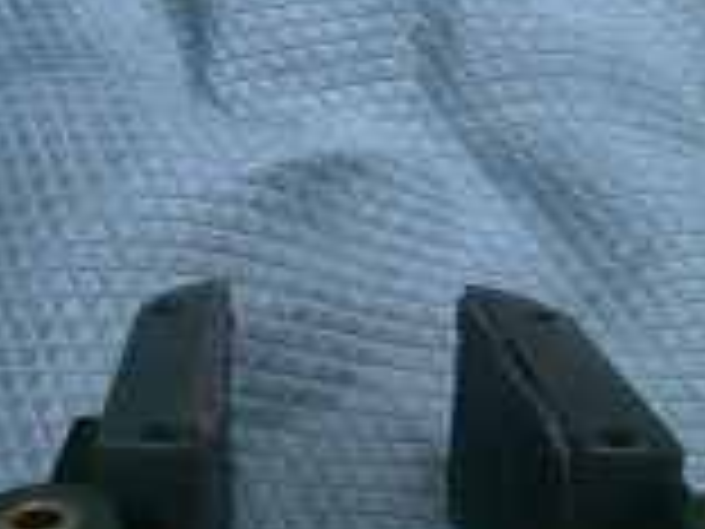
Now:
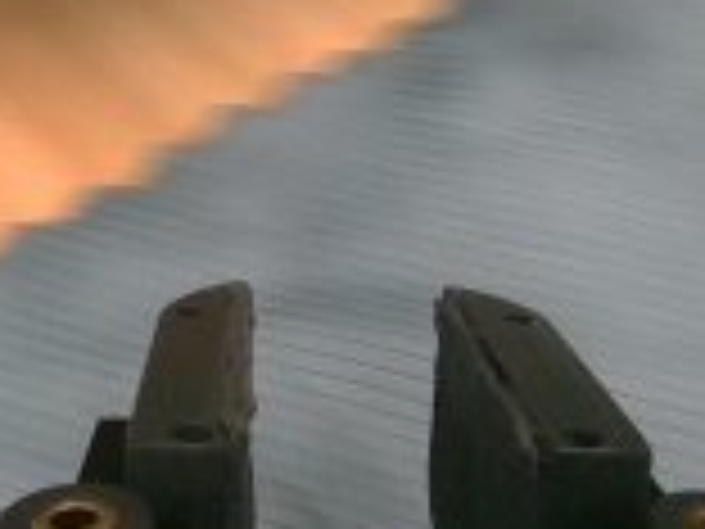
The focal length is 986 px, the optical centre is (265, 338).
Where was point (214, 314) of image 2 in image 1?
on the gripper
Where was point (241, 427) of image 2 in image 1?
on the gripper
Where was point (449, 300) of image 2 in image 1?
on the gripper
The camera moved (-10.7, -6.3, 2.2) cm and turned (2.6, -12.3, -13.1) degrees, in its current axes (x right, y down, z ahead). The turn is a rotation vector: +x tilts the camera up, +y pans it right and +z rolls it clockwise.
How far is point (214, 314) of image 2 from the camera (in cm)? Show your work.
Match in image 1: it moves with the camera, so can't triangulate
Depth by eye ≈ 9.5 cm
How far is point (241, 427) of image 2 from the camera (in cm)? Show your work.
Match in image 1: it moves with the camera, so can't triangulate
Depth by eye ≈ 7.9 cm
